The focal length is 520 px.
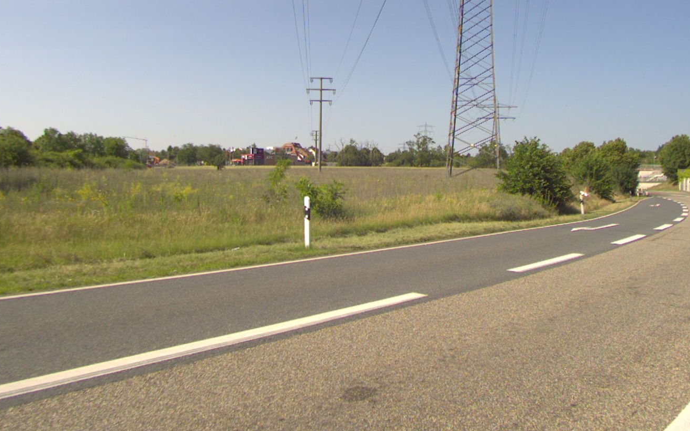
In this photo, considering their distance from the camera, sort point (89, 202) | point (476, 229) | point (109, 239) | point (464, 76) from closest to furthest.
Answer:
point (109, 239)
point (476, 229)
point (89, 202)
point (464, 76)

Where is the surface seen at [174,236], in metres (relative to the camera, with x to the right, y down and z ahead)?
(-3.78, 0.43, 11.44)

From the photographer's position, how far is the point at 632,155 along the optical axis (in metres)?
80.3

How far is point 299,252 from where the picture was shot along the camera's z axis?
10.5 m

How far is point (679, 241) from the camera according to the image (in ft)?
45.2

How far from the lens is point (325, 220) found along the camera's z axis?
54.0 ft

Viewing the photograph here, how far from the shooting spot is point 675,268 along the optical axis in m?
9.35

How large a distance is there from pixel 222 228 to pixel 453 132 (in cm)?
5382

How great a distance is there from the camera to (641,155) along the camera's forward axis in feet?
264

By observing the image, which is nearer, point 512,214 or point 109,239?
point 109,239

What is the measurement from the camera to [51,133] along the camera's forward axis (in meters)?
77.7

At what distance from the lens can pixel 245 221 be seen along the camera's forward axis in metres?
15.6

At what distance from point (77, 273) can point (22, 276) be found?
2.47ft

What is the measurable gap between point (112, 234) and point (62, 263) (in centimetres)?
321

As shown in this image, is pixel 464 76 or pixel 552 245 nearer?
pixel 552 245

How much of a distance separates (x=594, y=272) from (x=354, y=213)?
33.8 ft

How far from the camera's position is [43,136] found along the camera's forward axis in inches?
3053

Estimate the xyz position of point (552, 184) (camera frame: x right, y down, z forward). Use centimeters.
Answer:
(1162, -168, 2942)

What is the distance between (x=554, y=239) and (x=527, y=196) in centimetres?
1555

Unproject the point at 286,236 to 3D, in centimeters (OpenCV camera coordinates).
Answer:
(-147, 50, 1291)

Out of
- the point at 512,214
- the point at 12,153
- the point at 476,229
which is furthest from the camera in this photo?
the point at 12,153

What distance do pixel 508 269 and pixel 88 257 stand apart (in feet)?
24.7

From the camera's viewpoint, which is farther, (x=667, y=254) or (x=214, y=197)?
(x=214, y=197)
